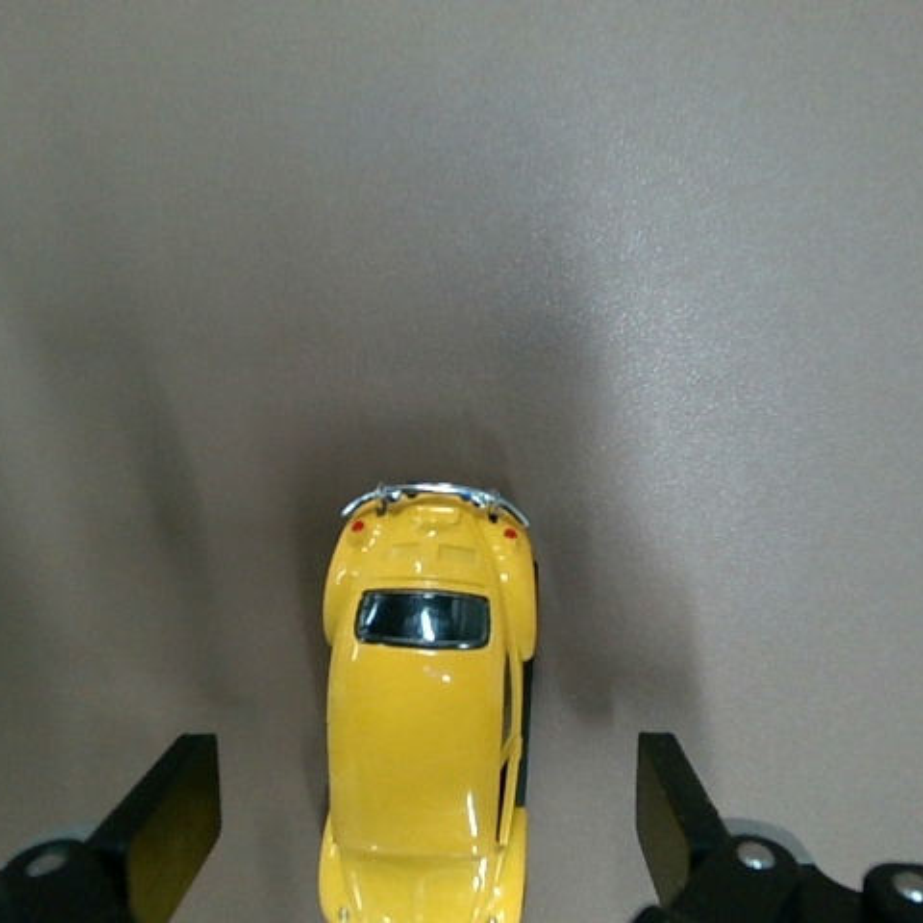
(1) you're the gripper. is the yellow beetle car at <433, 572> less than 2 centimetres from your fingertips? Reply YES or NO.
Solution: NO.
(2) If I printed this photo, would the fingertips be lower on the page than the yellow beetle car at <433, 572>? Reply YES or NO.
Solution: YES.
